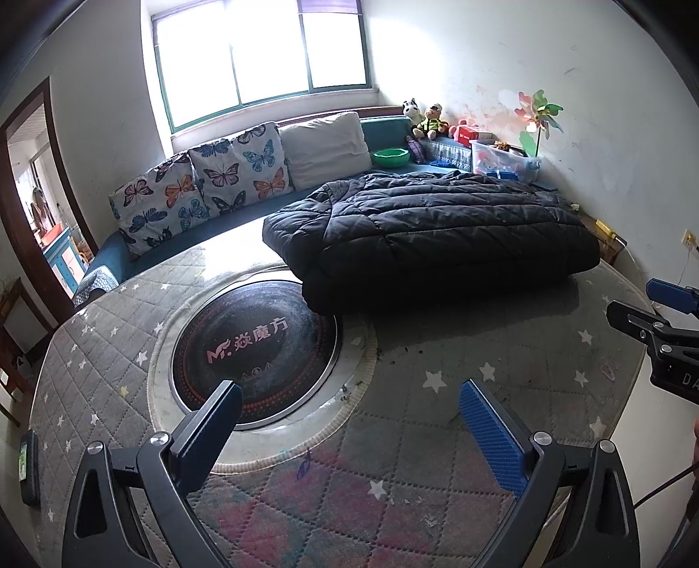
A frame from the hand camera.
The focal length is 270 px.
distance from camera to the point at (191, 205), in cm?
138.2 centimeters
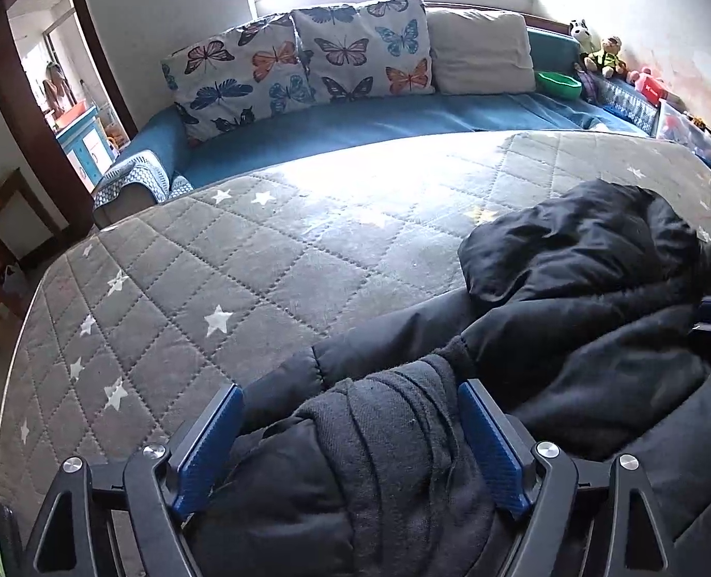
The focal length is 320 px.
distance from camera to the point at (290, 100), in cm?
118.1 centimeters
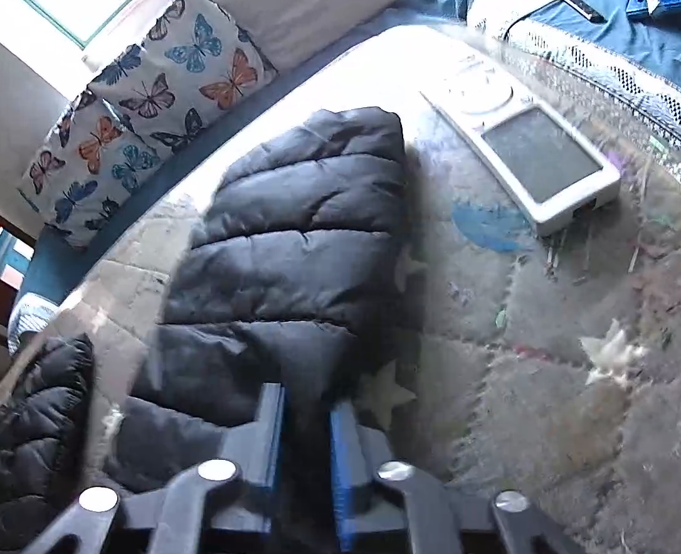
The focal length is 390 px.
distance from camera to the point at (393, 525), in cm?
6.4 centimeters
